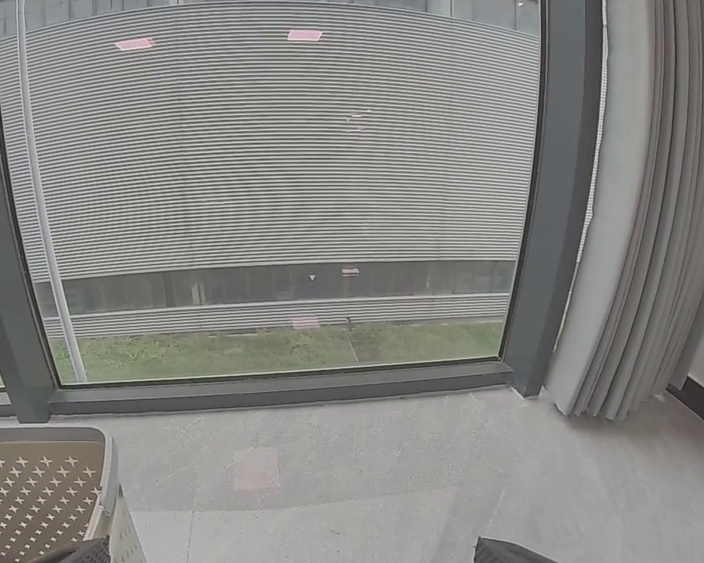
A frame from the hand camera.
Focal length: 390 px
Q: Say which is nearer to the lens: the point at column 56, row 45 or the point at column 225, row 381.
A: the point at column 56, row 45
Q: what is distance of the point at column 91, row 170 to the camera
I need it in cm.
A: about 83.4 cm
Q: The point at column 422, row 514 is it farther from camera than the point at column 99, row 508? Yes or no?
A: yes
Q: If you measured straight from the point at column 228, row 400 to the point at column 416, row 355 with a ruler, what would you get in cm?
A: about 59.2 cm
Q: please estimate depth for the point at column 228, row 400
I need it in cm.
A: about 102.1 cm
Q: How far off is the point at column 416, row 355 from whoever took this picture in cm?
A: about 123.6 cm
